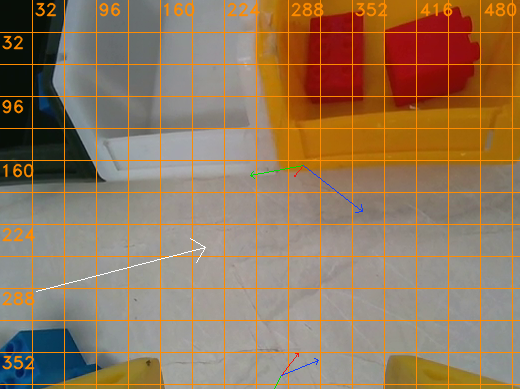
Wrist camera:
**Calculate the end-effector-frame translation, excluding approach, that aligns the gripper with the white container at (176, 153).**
Adjust 5.5cm to the left and 1.1cm up.

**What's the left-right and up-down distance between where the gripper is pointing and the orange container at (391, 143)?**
Move the gripper 6.0cm to the right and 2.6cm up.

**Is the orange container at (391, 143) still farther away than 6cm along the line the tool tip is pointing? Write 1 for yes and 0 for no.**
1

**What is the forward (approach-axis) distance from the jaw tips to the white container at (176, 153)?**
15.8cm ahead.

